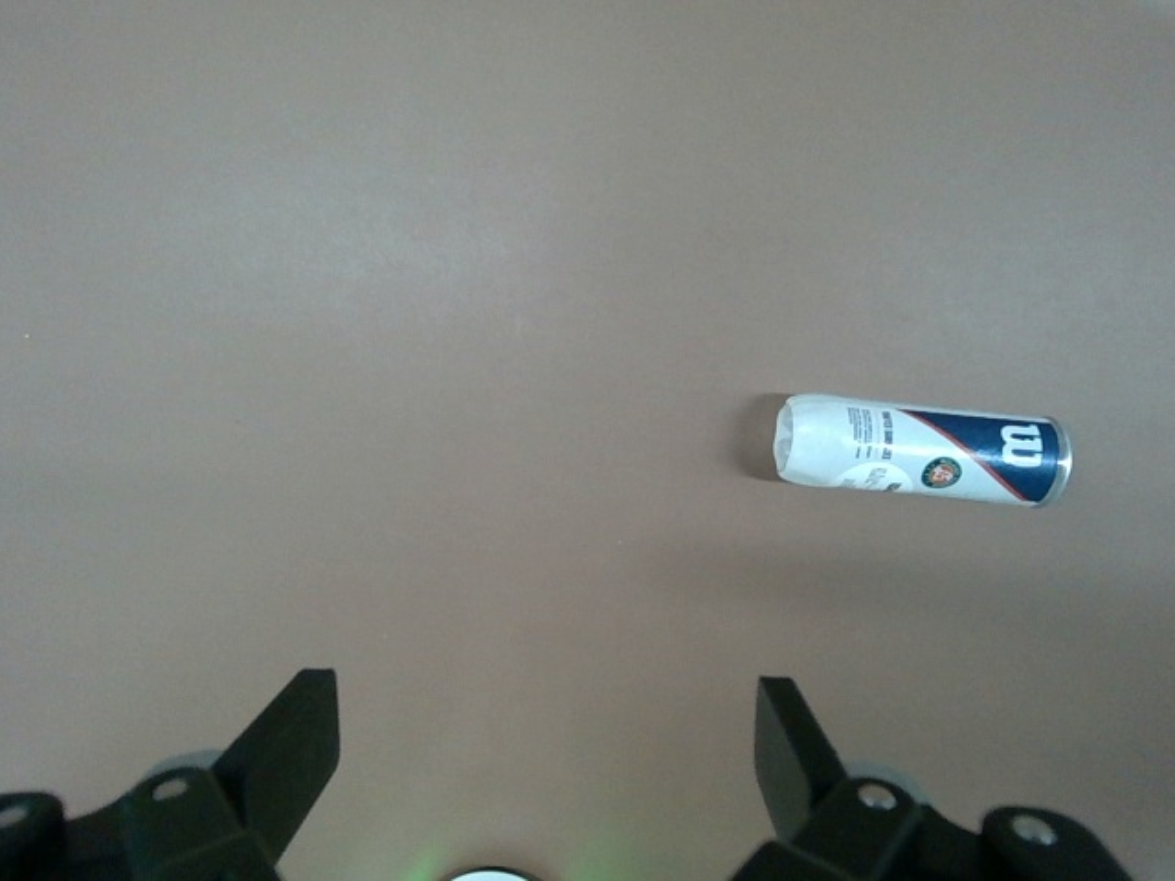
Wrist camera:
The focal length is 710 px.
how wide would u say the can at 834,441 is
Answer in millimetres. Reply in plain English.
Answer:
In reality, the can at 834,441 is 67 millimetres wide.
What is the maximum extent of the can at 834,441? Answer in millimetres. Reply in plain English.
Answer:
Physically, the can at 834,441 is about 225 millimetres in length.
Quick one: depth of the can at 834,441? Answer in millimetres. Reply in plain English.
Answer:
The image puts the can at 834,441 at a depth of 547 millimetres.
